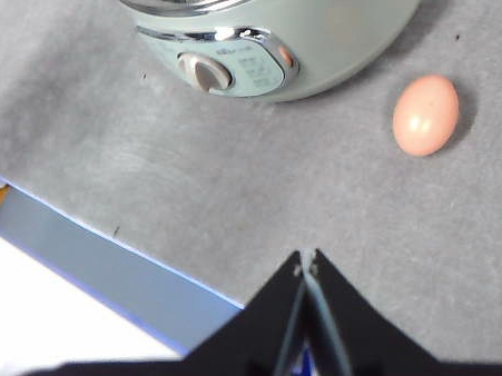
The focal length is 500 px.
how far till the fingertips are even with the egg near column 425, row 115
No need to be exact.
21 centimetres
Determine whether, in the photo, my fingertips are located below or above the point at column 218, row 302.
Above
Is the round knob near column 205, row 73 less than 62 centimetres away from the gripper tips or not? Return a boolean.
True
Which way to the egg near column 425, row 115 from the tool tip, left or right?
Right
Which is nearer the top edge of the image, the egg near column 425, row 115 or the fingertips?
The egg near column 425, row 115
